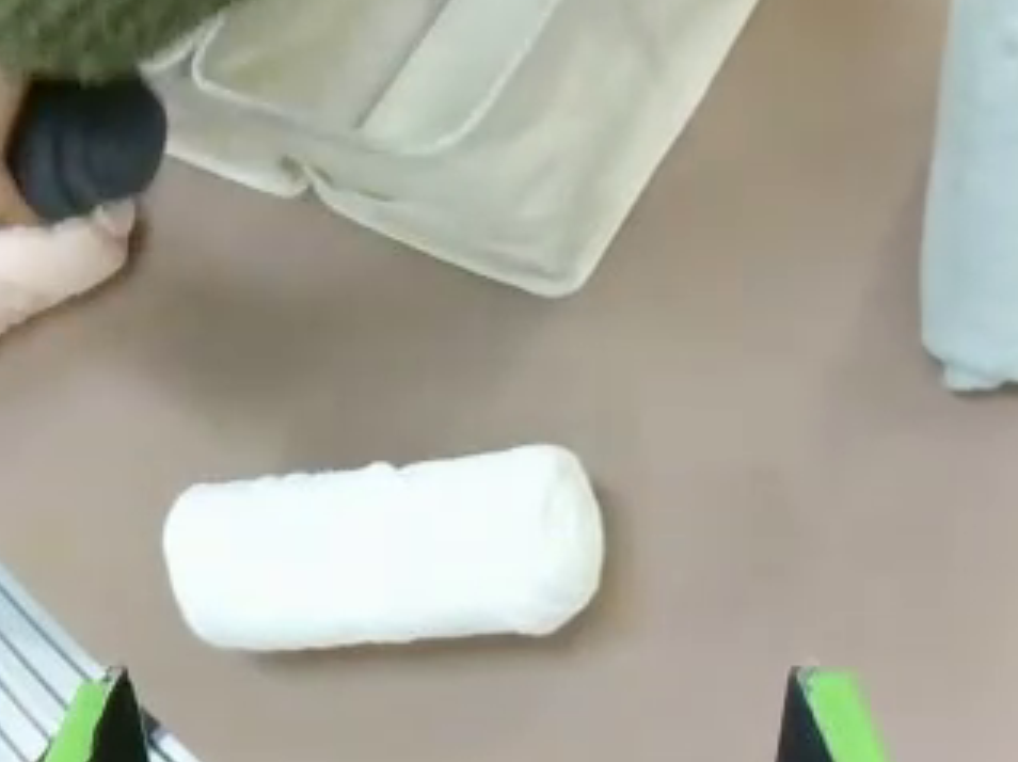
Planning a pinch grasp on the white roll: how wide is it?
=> approx. 8.6 centimeters
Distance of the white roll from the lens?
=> approx. 52.4 centimeters
